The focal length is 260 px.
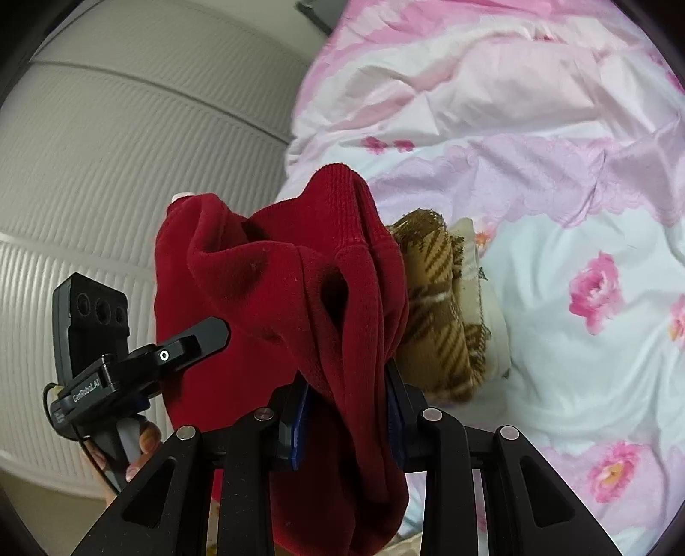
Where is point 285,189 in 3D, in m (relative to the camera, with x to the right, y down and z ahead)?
(-0.150, -0.254, 0.592)

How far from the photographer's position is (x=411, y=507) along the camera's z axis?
290 millimetres

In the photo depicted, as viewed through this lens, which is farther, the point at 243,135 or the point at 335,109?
the point at 243,135

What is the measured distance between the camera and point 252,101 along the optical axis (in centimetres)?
117.5

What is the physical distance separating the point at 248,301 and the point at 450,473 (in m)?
0.082

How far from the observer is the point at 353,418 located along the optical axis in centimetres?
8.3

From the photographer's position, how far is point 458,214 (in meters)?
0.323

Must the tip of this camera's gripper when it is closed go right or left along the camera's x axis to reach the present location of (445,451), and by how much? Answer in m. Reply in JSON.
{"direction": "right", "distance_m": 0.024}

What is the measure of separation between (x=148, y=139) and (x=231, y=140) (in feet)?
1.494

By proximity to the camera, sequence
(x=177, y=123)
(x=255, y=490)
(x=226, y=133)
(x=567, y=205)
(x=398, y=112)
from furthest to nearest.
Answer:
(x=226, y=133)
(x=177, y=123)
(x=398, y=112)
(x=567, y=205)
(x=255, y=490)

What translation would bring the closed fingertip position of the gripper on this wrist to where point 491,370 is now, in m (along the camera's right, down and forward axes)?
(0.147, 0.042, 0.107)

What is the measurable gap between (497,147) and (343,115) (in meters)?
0.324

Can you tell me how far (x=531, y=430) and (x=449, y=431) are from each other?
0.281m

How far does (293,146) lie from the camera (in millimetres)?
612

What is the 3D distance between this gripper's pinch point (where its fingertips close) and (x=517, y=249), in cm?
24.3

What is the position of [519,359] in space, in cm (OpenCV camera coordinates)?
(18.6, 7.0, 23.6)

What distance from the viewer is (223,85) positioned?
3.334 feet

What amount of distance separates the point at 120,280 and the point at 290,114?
4.583 feet

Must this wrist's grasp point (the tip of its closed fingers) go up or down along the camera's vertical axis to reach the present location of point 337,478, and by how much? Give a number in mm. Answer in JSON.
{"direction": "down", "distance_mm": 38}

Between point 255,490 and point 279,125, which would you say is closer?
point 255,490

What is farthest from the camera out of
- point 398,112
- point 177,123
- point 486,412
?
point 177,123

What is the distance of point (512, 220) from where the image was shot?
0.258 m

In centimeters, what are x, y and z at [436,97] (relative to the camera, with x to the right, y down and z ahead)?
(13.3, -29.4, 29.7)

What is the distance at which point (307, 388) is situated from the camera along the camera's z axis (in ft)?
0.291

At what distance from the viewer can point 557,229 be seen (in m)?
0.213

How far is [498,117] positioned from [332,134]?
1.116 feet

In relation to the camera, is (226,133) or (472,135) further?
(226,133)
